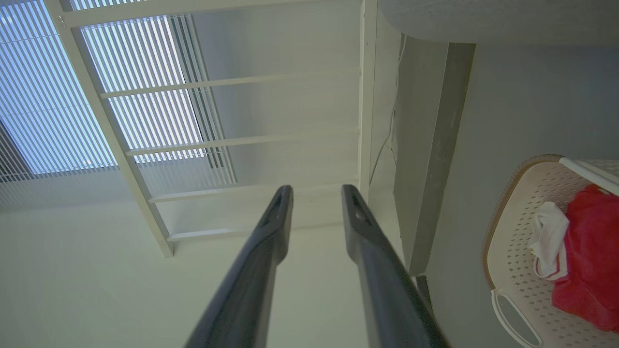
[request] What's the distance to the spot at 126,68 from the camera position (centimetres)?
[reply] Looks like 75.9 cm.
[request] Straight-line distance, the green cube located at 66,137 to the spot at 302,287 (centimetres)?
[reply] I'd need a view that shows the green cube, and this one doesn't.
